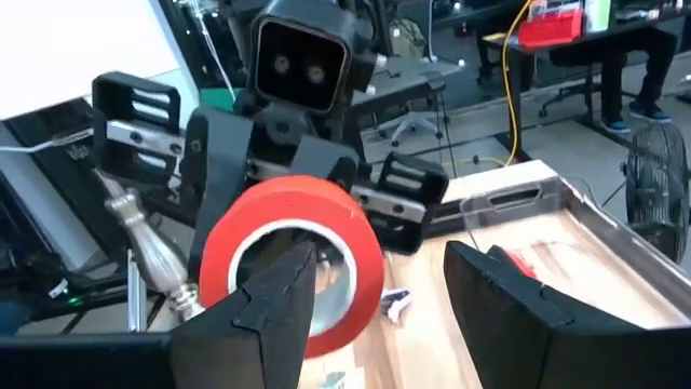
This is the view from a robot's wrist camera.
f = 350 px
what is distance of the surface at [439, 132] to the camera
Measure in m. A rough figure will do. 3.36 meters
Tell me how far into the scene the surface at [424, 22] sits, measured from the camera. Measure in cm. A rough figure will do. 305 centimeters
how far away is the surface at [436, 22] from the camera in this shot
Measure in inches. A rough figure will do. 134 inches
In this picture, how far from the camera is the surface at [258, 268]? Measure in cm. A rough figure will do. 13 centimeters
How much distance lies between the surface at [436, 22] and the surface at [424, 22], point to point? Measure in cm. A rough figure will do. 45 centimeters
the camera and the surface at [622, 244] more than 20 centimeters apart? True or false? True
